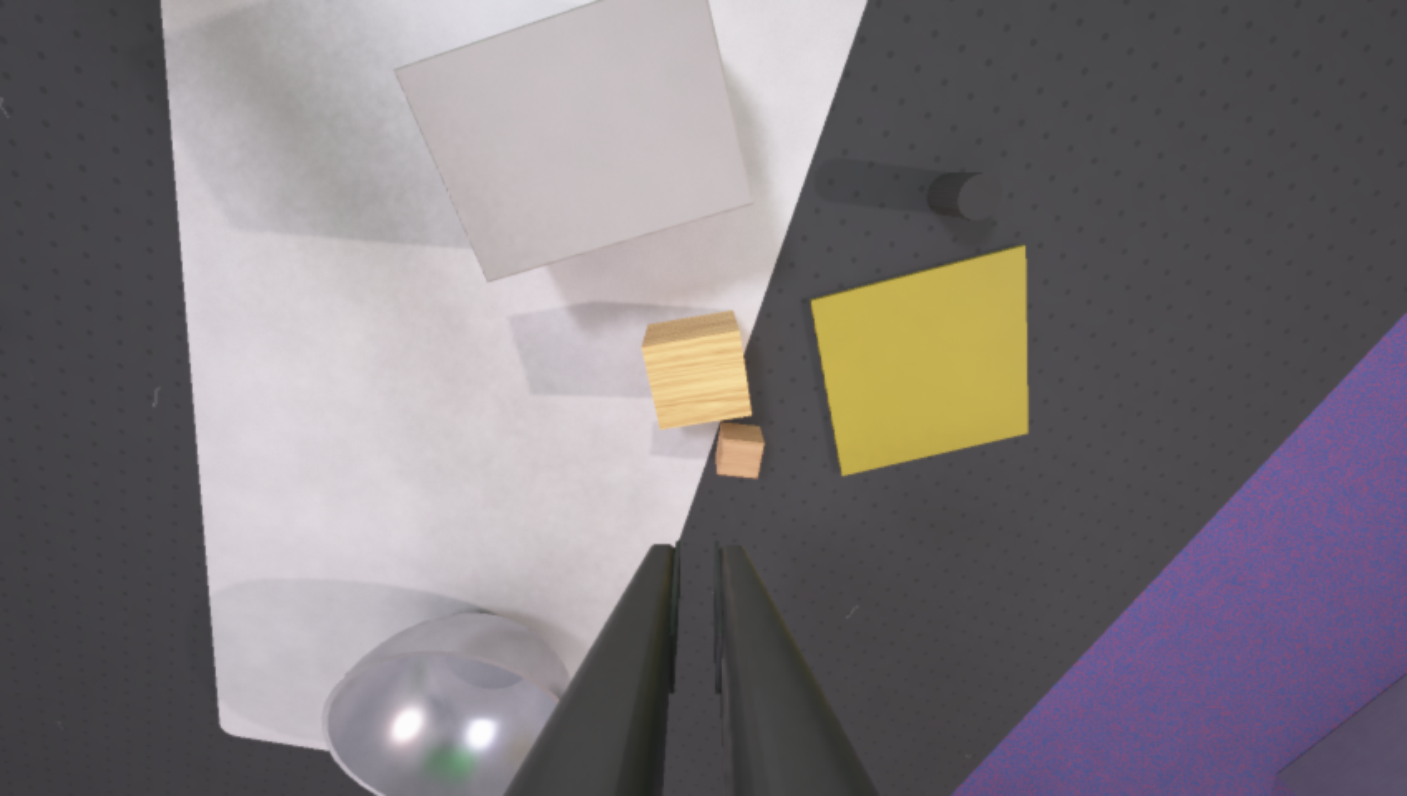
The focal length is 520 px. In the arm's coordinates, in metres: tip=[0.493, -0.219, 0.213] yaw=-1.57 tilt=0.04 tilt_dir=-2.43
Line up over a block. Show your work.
Block: pixel (696, 370)
Spot straight below the gripper: (693, 379)
Error right in the image ≈ 0.001 m
Error up in the image ≈ 0.004 m
Image right, in the arm's axes = (cos(yaw), sin(yaw)) = (cos(-1.57), sin(-1.57)) = (0.001, -1.000)
Image up, in the arm's axes = (-sin(yaw), cos(yaw)) = (1.000, 0.001)
Move = error right × image right + error up × image up = 0.001 × (0.001, -1.000) + 0.004 × (1.000, 0.001) = (0.004, -0.001) m
New position = tip + move = (0.493, -0.219) + (0.004, -0.001) = (0.497, -0.220) m
Distance to move = √(0.004² + (-0.001)²) = 0.004 m
Already lined up (within 0.02 m)? 0.004 < 0.02, so yes
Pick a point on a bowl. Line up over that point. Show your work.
Bowl: pixel (445, 707)
Spot straight below the gripper: (693, 379)
Error right in the image ≈ -0.153 m
Error up in the image ≈ -0.233 m
Image right, in the arm's axes = (cos(yaw), sin(yaw)) = (cos(-1.57), sin(-1.57)) = (0.001, -1.000)
Image up, in the arm's axes = (-sin(yaw), cos(yaw)) = (1.000, 0.001)
Move = error right × image right + error up × image up = -0.153 × (0.001, -1.000) + (-0.233) × (1.000, 0.001) = (-0.233, 0.153) m
New position = tip + move = (0.493, -0.219) + (-0.233, 0.153) = (0.260, -0.066) m
Distance to move = √((-0.233)² + 0.153²) = 0.279 m
Already lined up (within 0.02 m)? 0.279 ≥ 0.02, so no
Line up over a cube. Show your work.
Cube: pixel (739, 450)
Spot straight below the gripper: (693, 379)
Error right in the image ≈ 0.023 m
Error up in the image ≈ -0.042 m
Image right, in the arm's axes = (cos(yaw), sin(yaw)) = (cos(-1.57), sin(-1.57)) = (0.001, -1.000)
Image up, in the arm's axes = (-sin(yaw), cos(yaw)) = (1.000, 0.001)
Move = error right × image right + error up × image up = 0.023 × (0.001, -1.000) + (-0.042) × (1.000, 0.001) = (-0.042, -0.023) m
New position = tip + move = (0.493, -0.219) + (-0.042, -0.023) = (0.451, -0.242) m
Distance to move = √((-0.042)² + (-0.023)²) = 0.048 m
Already lined up (within 0.02 m)? 0.048 ≥ 0.02, so no
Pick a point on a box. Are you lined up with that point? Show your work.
Box: pixel (581, 130)
Spot straight below the gripper: (693, 379)
Error right in the image ≈ -0.035 m
Error up in the image ≈ 0.092 m
Image right, in the arm's axes = (cos(yaw), sin(yaw)) = (cos(-1.57), sin(-1.57)) = (0.001, -1.000)
Image up, in the arm's axes = (-sin(yaw), cos(yaw)) = (1.000, 0.001)
Move = error right × image right + error up × image up = -0.035 × (0.001, -1.000) + 0.092 × (1.000, 0.001) = (0.092, 0.035) m
New position = tip + move = (0.493, -0.219) + (0.092, 0.035) = (0.585, -0.184) m
Distance to move = √(0.092² + 0.035²) = 0.098 m
Lined up (within 0.02 m)? 0.098 ≥ 0.02, so no
